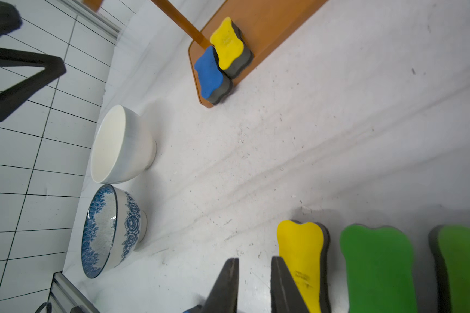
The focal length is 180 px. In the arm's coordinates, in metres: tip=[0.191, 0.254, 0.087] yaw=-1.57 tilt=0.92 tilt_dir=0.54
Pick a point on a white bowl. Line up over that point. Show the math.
White bowl: at (124, 145)
Going straight down, the gripper lands at: (295, 253)
Gap right in the picture ~ -0.229 m
Gap up in the picture ~ 0.115 m
Picture right, in the arm's axes = (cos(yaw), sin(yaw)) = (cos(-1.57), sin(-1.57)) = (0.001, -1.000)
Picture up, in the arm's axes = (-sin(yaw), cos(yaw)) = (1.000, 0.001)
Move = gap right * picture right + gap up * picture up = -0.229 * (0.001, -1.000) + 0.115 * (1.000, 0.001) = (0.115, 0.229) m
Goal = tip + move = (0.191, 0.254) + (0.115, 0.229) = (0.306, 0.483) m
Distance to move = sqrt(0.115**2 + 0.229**2) = 0.256 m
Lined up already (within 0.02 m)? 0.256 >= 0.02, so no
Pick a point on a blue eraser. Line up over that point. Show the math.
Blue eraser: at (215, 82)
Going straight down, the gripper lands at: (295, 253)
Gap right in the picture ~ -0.086 m
Gap up in the picture ~ 0.171 m
Picture right, in the arm's axes = (cos(yaw), sin(yaw)) = (cos(-1.57), sin(-1.57)) = (0.001, -1.000)
Picture up, in the arm's axes = (-sin(yaw), cos(yaw)) = (1.000, 0.001)
Move = gap right * picture right + gap up * picture up = -0.086 * (0.001, -1.000) + 0.171 * (1.000, 0.001) = (0.171, 0.086) m
Goal = tip + move = (0.191, 0.254) + (0.171, 0.086) = (0.362, 0.340) m
Distance to move = sqrt(0.171**2 + 0.086**2) = 0.191 m
Lined up already (within 0.02 m)? 0.191 >= 0.02, so no
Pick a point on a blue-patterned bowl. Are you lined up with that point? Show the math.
Blue-patterned bowl: at (104, 234)
Going straight down, the gripper lands at: (295, 253)
Gap right in the picture ~ -0.329 m
Gap up in the picture ~ -0.001 m
Picture right, in the arm's axes = (cos(yaw), sin(yaw)) = (cos(-1.57), sin(-1.57)) = (0.001, -1.000)
Picture up, in the arm's axes = (-sin(yaw), cos(yaw)) = (1.000, 0.001)
Move = gap right * picture right + gap up * picture up = -0.329 * (0.001, -1.000) + (-0.001) * (1.000, 0.001) = (-0.001, 0.329) m
Goal = tip + move = (0.191, 0.254) + (-0.001, 0.329) = (0.190, 0.583) m
Distance to move = sqrt((-0.001)**2 + 0.329**2) = 0.329 m
Lined up (within 0.02 m)? 0.329 >= 0.02, so no
